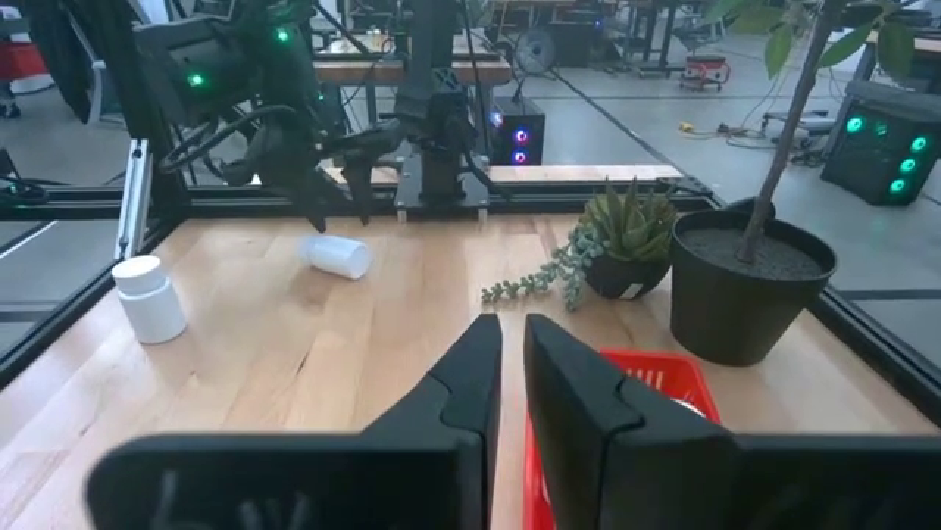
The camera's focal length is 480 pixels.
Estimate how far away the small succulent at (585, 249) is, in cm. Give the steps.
True size ≈ 19.2 cm
Edge pixels: (490, 302), (669, 203)
Size in pixels = √((669 − 490)² + (302 − 203)²) = 205 px
Depth = focal length × true size ÷ size in pixels = 480 × 19.2 ÷ 205 = 45.0 cm
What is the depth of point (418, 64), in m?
0.560
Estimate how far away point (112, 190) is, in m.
0.657
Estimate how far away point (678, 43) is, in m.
4.720
